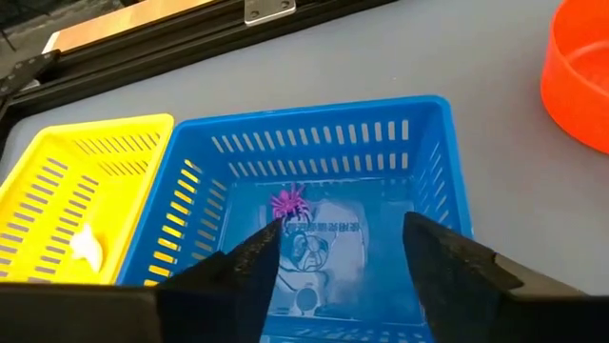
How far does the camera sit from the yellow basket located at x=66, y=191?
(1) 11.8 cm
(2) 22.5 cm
(2)
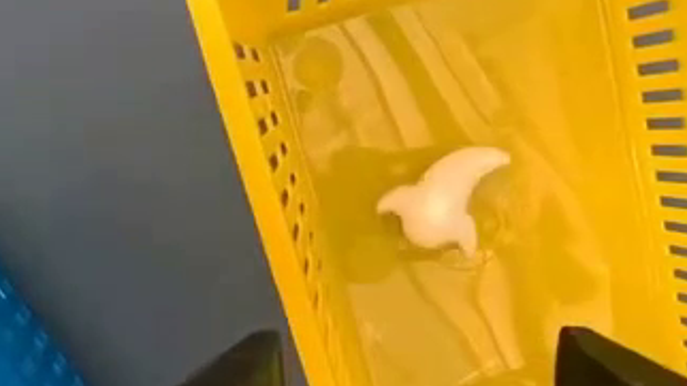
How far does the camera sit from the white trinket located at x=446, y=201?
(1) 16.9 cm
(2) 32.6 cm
(1)
